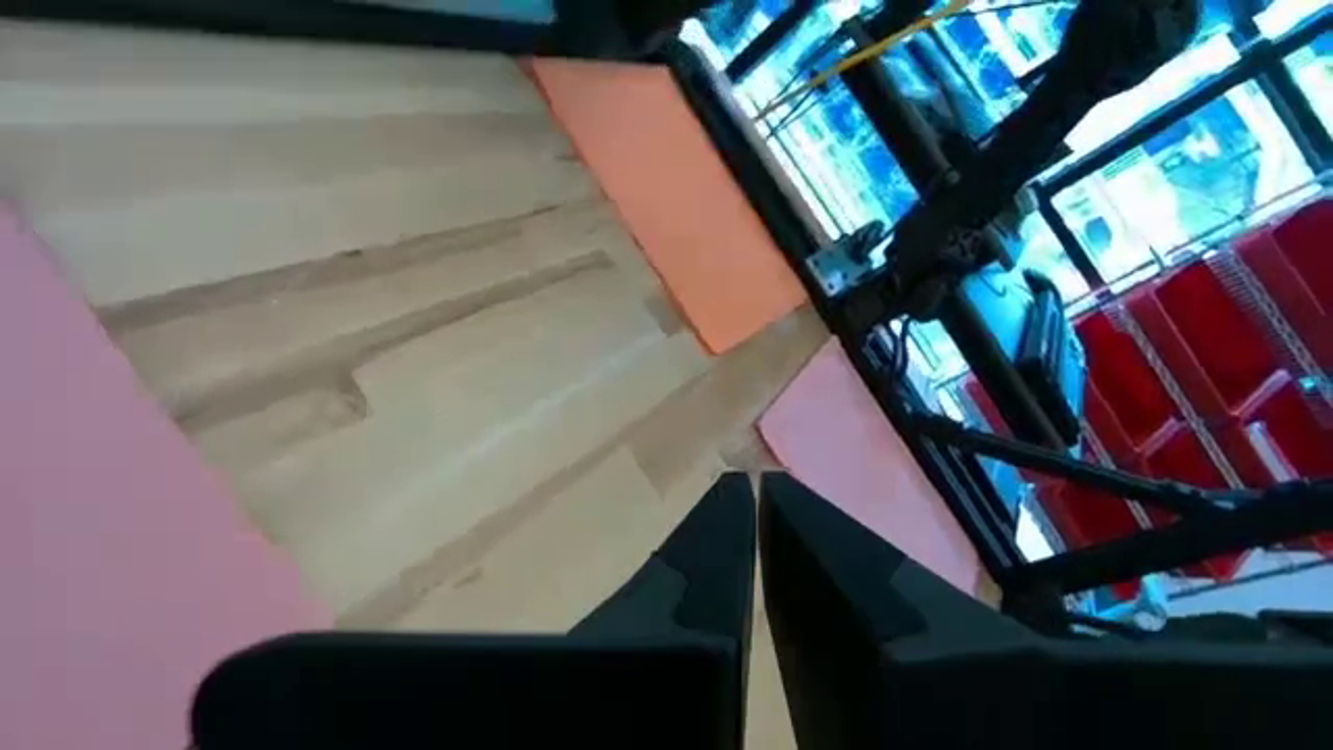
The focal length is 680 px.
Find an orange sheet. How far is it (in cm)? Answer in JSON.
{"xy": [632, 126], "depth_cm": 65.4}
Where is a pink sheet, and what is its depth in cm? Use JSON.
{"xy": [146, 584], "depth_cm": 24.4}
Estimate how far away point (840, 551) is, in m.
0.074
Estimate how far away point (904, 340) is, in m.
0.807
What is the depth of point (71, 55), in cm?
31.4
